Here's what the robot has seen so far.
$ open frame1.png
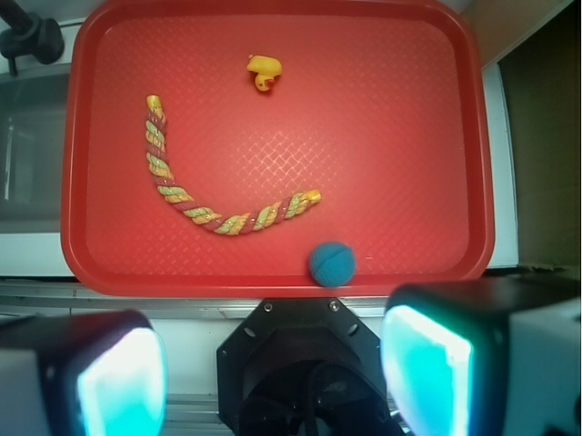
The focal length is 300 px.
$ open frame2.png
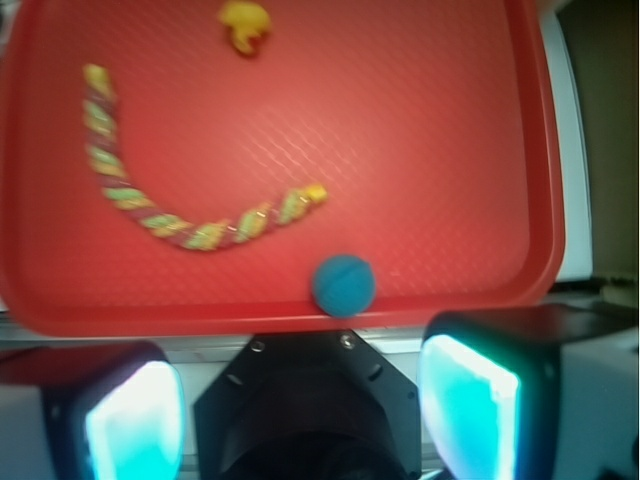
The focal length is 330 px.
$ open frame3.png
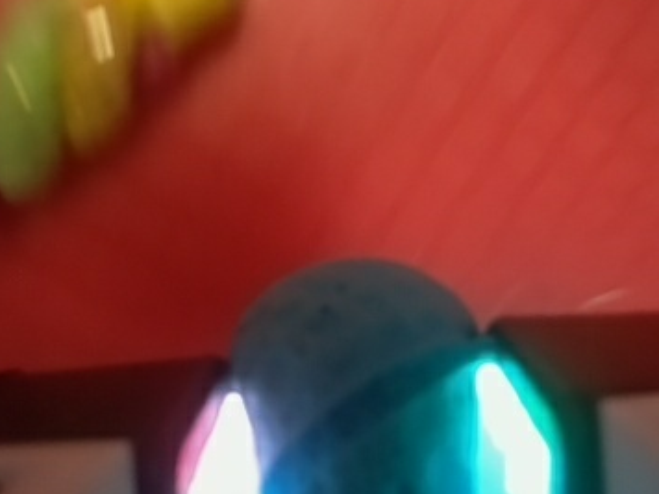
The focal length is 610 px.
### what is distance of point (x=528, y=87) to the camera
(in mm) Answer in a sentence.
Point (x=528, y=87) sits 93 millimetres from the camera.

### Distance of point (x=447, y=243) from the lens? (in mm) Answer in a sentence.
Relative to the camera, point (x=447, y=243) sits at a depth of 97 millimetres.

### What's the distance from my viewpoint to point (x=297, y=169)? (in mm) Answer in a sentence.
The scene depth at point (x=297, y=169) is 91 millimetres.

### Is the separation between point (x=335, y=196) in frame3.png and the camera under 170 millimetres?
yes

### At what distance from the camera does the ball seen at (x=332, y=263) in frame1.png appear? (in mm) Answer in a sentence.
The camera is separated from the ball seen at (x=332, y=263) in frame1.png by 245 millimetres.

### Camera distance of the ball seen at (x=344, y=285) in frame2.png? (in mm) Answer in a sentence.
The ball seen at (x=344, y=285) in frame2.png appears at a camera distance of 192 millimetres.

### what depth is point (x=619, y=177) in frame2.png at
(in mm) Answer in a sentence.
The estimated depth of point (x=619, y=177) in frame2.png from the camera is 220 millimetres.

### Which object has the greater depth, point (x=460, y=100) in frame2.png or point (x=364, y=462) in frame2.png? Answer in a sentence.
Comparing point (x=460, y=100) in frame2.png with point (x=364, y=462) in frame2.png, the object at greater depth is point (x=460, y=100) in frame2.png.

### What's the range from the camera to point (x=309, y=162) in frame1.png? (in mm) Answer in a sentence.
The distance from the camera to point (x=309, y=162) in frame1.png is 289 millimetres.

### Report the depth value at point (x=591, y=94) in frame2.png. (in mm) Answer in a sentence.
In camera coordinates, point (x=591, y=94) in frame2.png has a depth of 233 millimetres.

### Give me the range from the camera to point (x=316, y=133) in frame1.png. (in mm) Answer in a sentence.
The estimated depth of point (x=316, y=133) in frame1.png from the camera is 291 millimetres.

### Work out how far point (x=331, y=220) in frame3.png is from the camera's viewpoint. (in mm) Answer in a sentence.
From the lens, point (x=331, y=220) in frame3.png is about 93 millimetres away.

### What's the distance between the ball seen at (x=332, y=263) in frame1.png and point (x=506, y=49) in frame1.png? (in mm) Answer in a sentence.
The distance separating the ball seen at (x=332, y=263) in frame1.png and point (x=506, y=49) in frame1.png is roughly 262 millimetres.

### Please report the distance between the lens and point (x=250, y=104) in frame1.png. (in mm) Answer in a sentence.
The photo places point (x=250, y=104) in frame1.png at a depth of 291 millimetres.

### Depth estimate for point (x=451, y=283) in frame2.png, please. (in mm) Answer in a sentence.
The estimated depth of point (x=451, y=283) in frame2.png from the camera is 233 millimetres.

